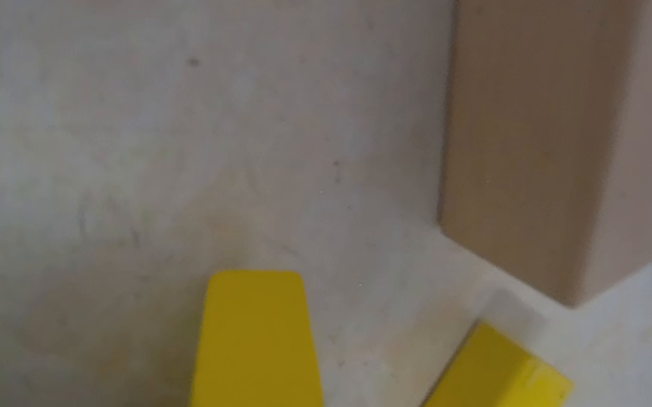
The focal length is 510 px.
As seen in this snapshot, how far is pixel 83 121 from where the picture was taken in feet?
0.191

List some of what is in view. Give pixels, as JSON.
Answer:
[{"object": "held yellow bar", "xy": [254, 386]}]

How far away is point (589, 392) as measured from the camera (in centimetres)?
19.3

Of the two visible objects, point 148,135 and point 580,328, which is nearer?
point 148,135

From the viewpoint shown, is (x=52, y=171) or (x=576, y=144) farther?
(x=576, y=144)

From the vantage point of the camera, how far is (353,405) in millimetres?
115

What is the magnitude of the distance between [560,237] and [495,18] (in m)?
0.033

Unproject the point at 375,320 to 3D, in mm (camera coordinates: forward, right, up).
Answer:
(108, 9, -22)

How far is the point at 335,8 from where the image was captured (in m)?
0.073

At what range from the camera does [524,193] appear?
3.44 inches

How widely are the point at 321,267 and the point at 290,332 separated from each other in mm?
26

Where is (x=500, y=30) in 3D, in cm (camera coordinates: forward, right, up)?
(8.1, 2.6, 2.5)

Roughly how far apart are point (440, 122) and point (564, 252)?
0.092 feet

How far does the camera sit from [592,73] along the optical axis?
0.243 feet

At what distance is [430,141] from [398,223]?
0.016 metres

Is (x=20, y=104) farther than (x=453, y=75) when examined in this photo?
No

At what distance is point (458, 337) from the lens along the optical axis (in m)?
0.129

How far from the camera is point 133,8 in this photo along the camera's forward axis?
0.186 feet
